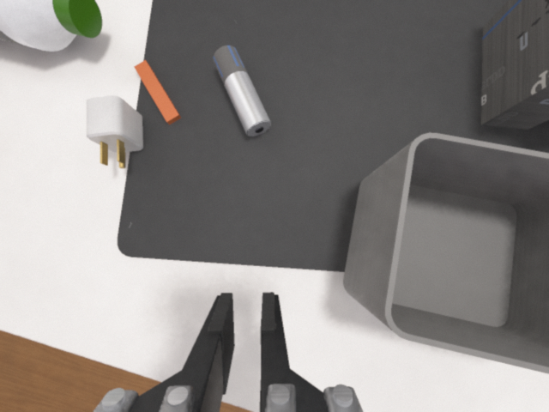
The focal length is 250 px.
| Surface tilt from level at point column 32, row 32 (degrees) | 86 degrees |
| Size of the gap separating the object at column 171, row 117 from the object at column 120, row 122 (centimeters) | 1.5cm |
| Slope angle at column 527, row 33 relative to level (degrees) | 90 degrees |
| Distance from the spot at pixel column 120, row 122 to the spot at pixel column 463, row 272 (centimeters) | 27.0cm |
